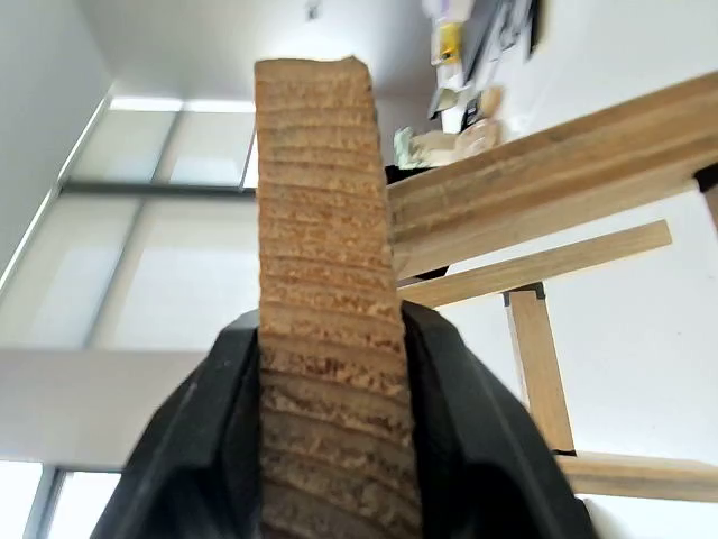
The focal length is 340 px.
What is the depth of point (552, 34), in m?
0.457
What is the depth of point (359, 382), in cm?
6.9
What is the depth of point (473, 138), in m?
0.664
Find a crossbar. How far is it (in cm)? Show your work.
Location: (533, 270)
Edge pixels: (532, 254), (540, 282)
Size in the image = √((540 - 532)² + (282 - 254)²) = 29 px
True size ≈ 1.5 cm
Depth = focal length · true size / size in the image = 340 · 1.5 / 29 = 17.6 cm
